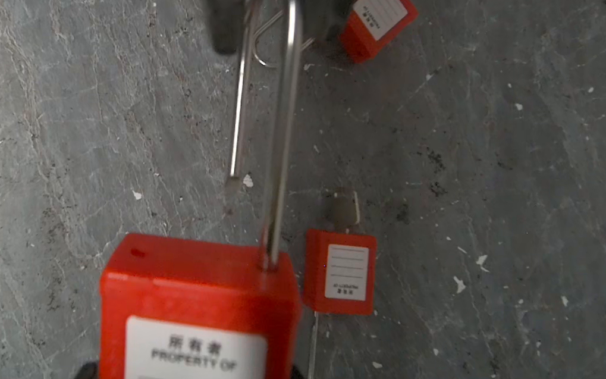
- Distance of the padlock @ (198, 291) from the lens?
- Approximately 7.5 centimetres.
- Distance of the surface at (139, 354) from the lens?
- Approximately 7.6 centimetres.
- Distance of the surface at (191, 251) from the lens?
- Approximately 8.5 centimetres.
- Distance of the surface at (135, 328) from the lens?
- Approximately 7.5 centimetres.
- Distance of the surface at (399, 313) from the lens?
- Approximately 31.0 centimetres.
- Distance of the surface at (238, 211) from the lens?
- Approximately 25.8 centimetres.
